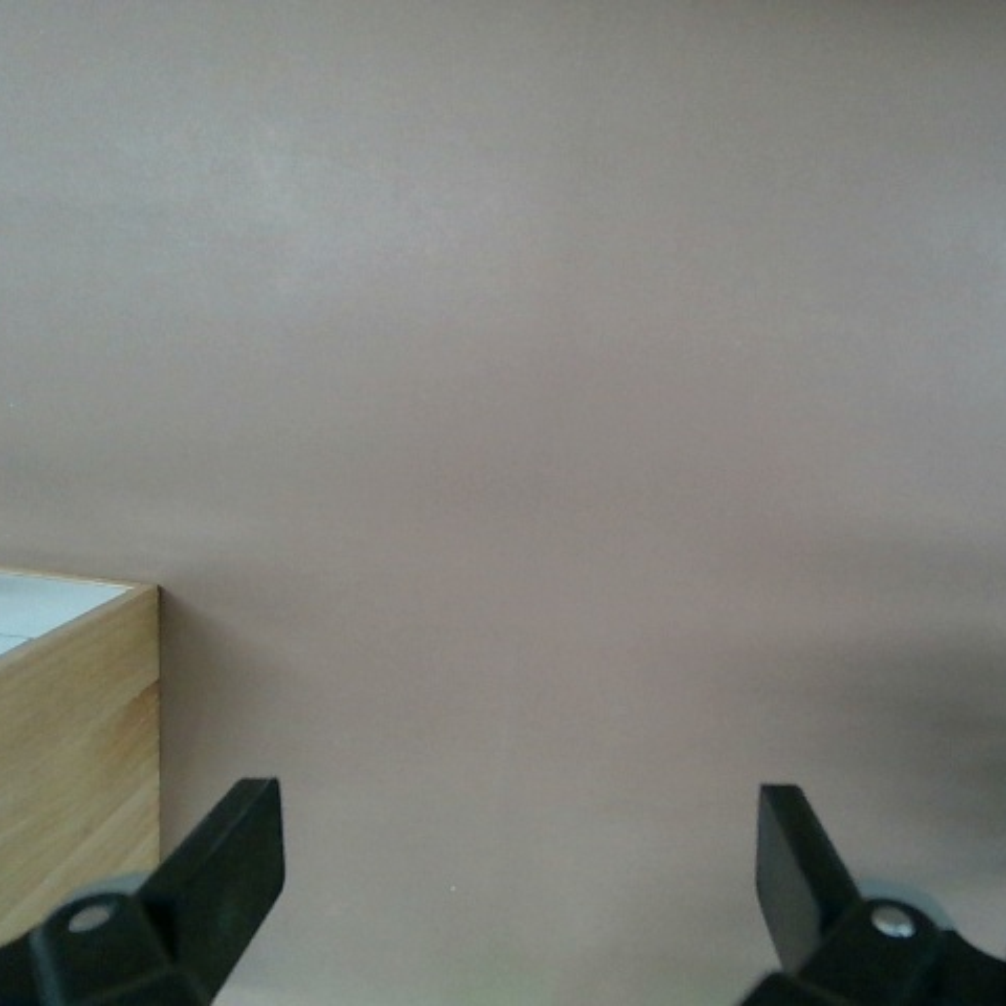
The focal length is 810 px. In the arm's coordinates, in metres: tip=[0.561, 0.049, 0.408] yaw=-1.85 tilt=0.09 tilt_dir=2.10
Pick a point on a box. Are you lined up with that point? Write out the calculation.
Box: pixel (28, 665)
Where the gripper would land: (595, 487)
Gap right in the image ≈ -0.325 m
Gap up in the image ≈ -0.084 m
Image right, in the arm's axes = (cos(yaw), sin(yaw)) = (cos(-1.85), sin(-1.85)) = (-0.276, -0.961)
Image up, in the arm's axes = (-sin(yaw), cos(yaw)) = (0.961, -0.276)
Move = gap right × image right + gap up × image up = -0.325 × (-0.276, -0.961) + (-0.084) × (0.961, -0.276) = (0.009, 0.336) m
New position = tip + move = (0.561, 0.049) + (0.009, 0.336) = (0.570, 0.385) m
Length of the move = √(0.009² + 0.336²) = 0.336 m
Lined up (within 0.02 m)? 0.336 ≥ 0.02, so no
